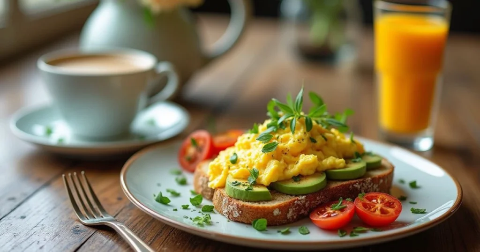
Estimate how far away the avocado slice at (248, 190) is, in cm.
51.5
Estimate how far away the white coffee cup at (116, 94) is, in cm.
65.8
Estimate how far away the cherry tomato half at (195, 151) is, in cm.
60.6
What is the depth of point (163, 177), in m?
0.528
